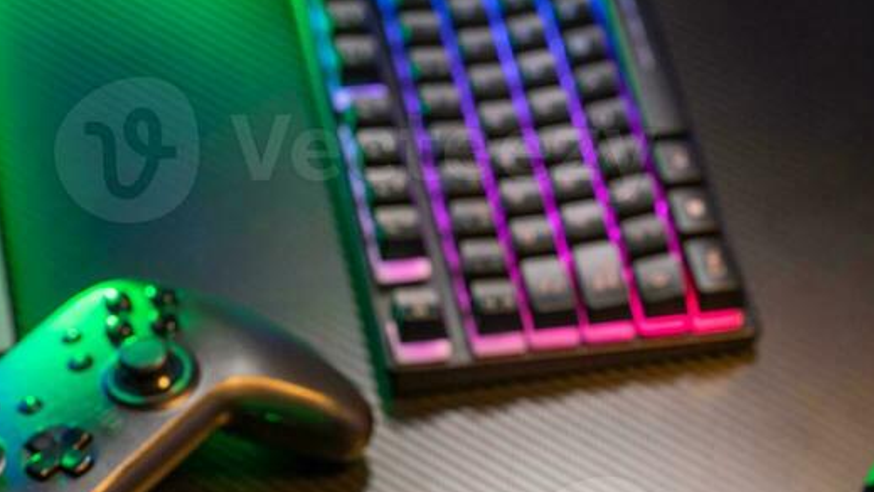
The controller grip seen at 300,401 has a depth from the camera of 28 in.
